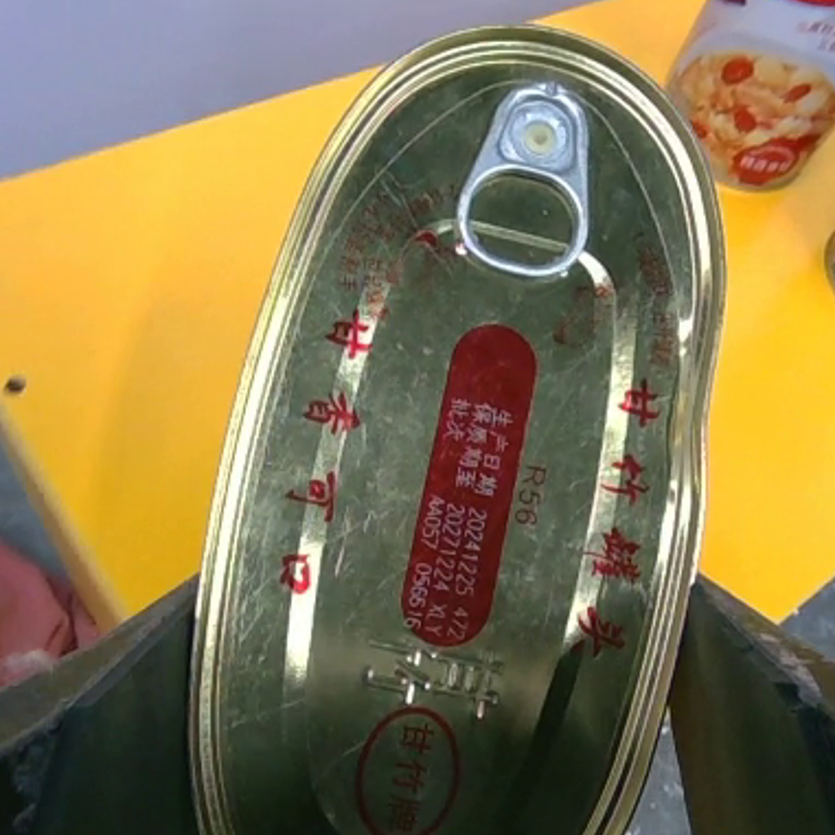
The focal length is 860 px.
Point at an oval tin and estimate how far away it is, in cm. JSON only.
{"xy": [454, 524], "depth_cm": 12.7}
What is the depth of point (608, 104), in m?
0.135
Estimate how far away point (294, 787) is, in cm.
11.8
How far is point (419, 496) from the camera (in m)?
0.127
